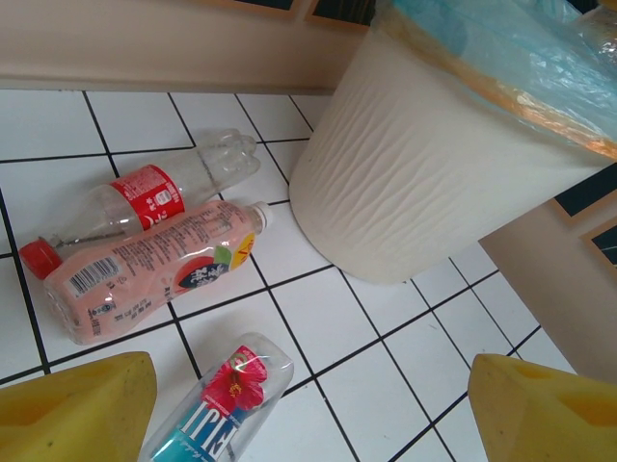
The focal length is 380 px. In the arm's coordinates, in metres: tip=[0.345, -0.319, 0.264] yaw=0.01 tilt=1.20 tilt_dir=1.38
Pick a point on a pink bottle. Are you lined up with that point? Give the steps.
Pink bottle: pixel (145, 269)
Going straight down, the gripper lands: below the picture
Gap right in the picture ≈ -0.046 m
Gap up in the picture ≈ 0.130 m
Picture right, in the arm's axes = (cos(yaw), sin(yaw)) = (cos(0.01), sin(0.01)) = (1.000, 0.010)
Picture up, in the arm's axes = (-sin(yaw), cos(yaw)) = (-0.010, 1.000)
Move = gap right · picture right + gap up · picture up = -0.046 · (1.000, 0.010) + 0.130 · (-0.010, 1.000) = (-0.047, 0.130) m
Target = tip + move = (0.345, -0.319) + (-0.047, 0.130) = (0.298, -0.189) m
Length of the move = √((-0.047)² + 0.130²) = 0.138 m
Lined up (within 0.02 m)? 0.138 ≥ 0.02, so no
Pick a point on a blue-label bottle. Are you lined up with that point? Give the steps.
Blue-label bottle: pixel (217, 418)
Going straight down, the gripper lands: below the picture
Gap right in the picture ≈ 0.027 m
Gap up in the picture ≈ 0.034 m
Picture right, in the arm's axes = (cos(yaw), sin(yaw)) = (cos(0.01), sin(0.01)) = (1.000, 0.010)
Picture up, in the arm's axes = (-sin(yaw), cos(yaw)) = (-0.010, 1.000)
Move = gap right · picture right + gap up · picture up = 0.027 · (1.000, 0.010) + 0.034 · (-0.010, 1.000) = (0.027, 0.034) m
Target = tip + move = (0.345, -0.319) + (0.027, 0.034) = (0.372, -0.285) m
Length of the move = √(0.027² + 0.034²) = 0.043 m
Lined up (within 0.02 m)? 0.043 ≥ 0.02, so no
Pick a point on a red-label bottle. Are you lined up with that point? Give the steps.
Red-label bottle: pixel (145, 197)
Going straight down, the gripper lands: below the picture
Gap right in the picture ≈ -0.064 m
Gap up in the picture ≈ 0.201 m
Picture right, in the arm's axes = (cos(yaw), sin(yaw)) = (cos(0.01), sin(0.01)) = (1.000, 0.010)
Picture up, in the arm's axes = (-sin(yaw), cos(yaw)) = (-0.010, 1.000)
Move = gap right · picture right + gap up · picture up = -0.064 · (1.000, 0.010) + 0.201 · (-0.010, 1.000) = (-0.066, 0.200) m
Target = tip + move = (0.345, -0.319) + (-0.066, 0.200) = (0.279, -0.119) m
Length of the move = √((-0.066)² + 0.200²) = 0.211 m
Lined up (within 0.02 m)? 0.211 ≥ 0.02, so no
